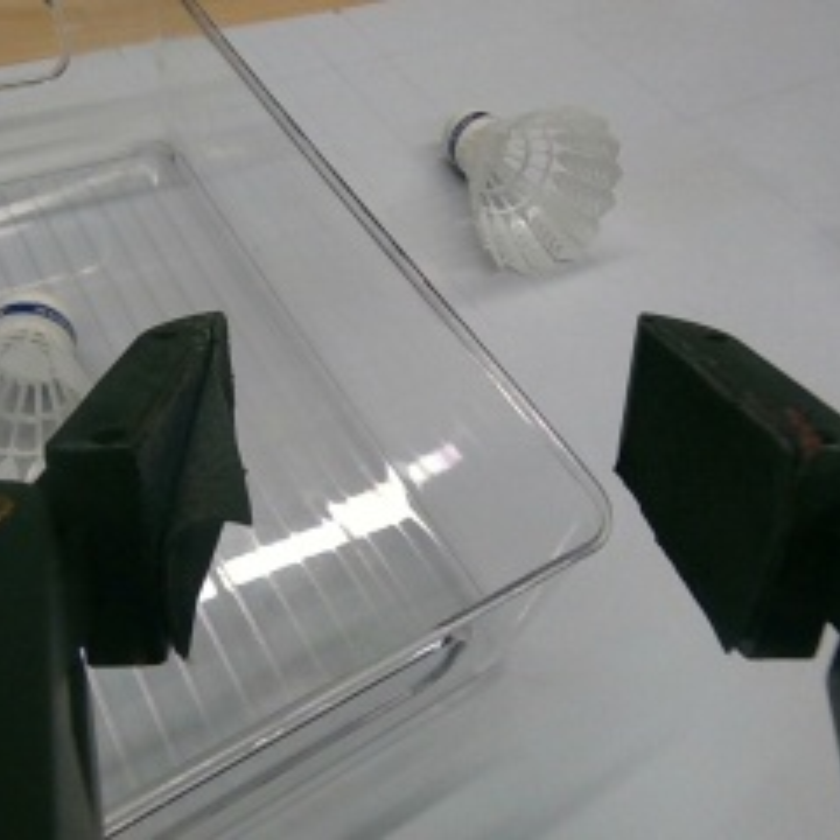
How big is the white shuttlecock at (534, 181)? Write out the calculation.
Physical size ≈ 6.0 cm
Edge pixels: (531, 114), (538, 271)
Size in pixels = √((538 - 531)² + (271 - 114)²) = 157 px
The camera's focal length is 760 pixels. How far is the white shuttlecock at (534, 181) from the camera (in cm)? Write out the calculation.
Depth = focal length × physical size / size in pixels = 760 × 6.0 / 157 = 29.0 cm
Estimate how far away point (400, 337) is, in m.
0.200
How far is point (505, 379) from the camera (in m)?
0.165
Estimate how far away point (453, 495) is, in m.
0.234
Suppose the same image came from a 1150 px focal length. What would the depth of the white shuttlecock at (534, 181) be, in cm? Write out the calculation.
Depth = focal length × physical size / size in pixels = 1150 × 6.0 / 157 = 43.9 cm
